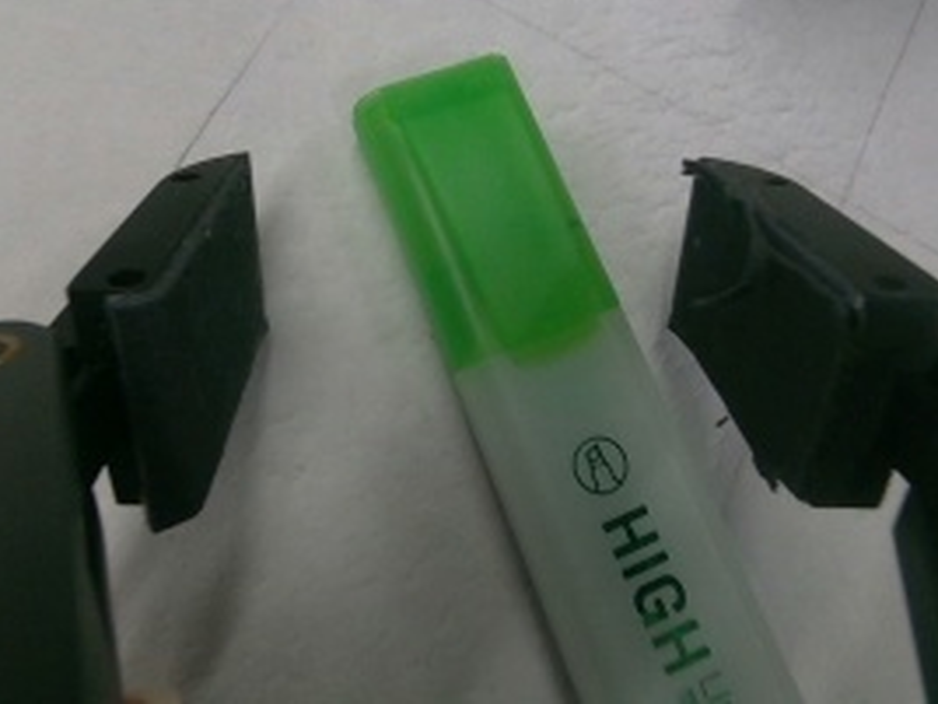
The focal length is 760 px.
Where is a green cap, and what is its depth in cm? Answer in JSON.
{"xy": [498, 250], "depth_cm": 9.7}
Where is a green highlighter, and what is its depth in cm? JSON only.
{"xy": [659, 628], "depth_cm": 8.9}
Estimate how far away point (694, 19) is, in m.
0.127
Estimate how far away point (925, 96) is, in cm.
12.9
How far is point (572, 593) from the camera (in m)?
0.092
